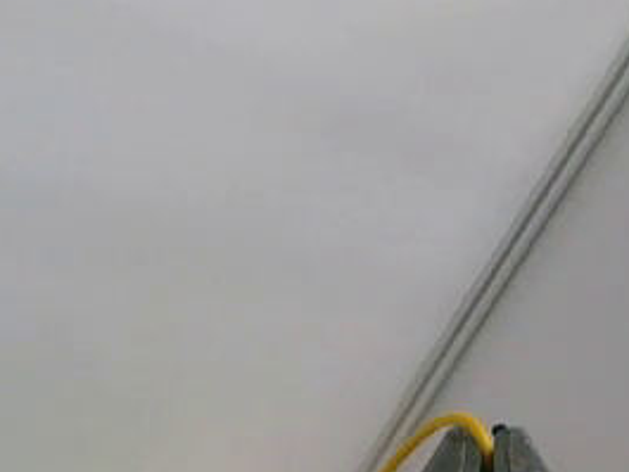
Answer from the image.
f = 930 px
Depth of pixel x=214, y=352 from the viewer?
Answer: 94.8cm from the camera.
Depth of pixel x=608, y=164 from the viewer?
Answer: 103.7cm from the camera.
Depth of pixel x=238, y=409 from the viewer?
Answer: 101.3cm from the camera.
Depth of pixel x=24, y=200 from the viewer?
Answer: 75.2cm from the camera.
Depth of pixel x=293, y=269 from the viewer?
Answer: 94.3cm from the camera.
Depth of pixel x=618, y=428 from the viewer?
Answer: 96.9cm from the camera.
